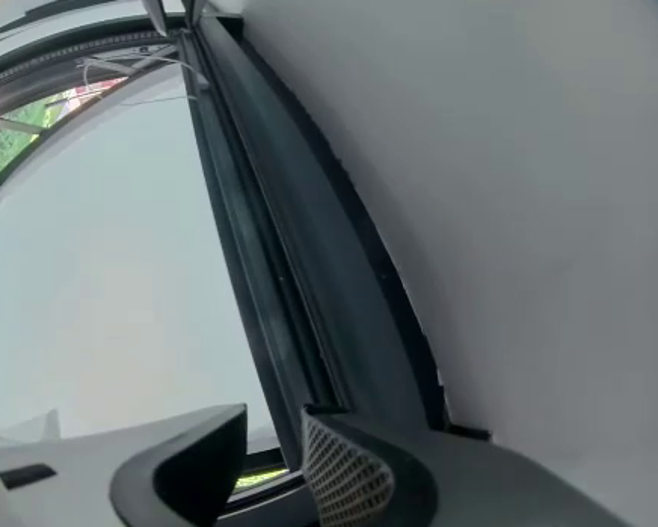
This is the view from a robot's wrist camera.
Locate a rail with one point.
(258, 213)

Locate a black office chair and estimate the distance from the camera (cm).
The camera can't see the black office chair from here.

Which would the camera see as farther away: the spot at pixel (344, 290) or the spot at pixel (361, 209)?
The farther one is the spot at pixel (361, 209).

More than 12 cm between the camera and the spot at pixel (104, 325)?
Yes.

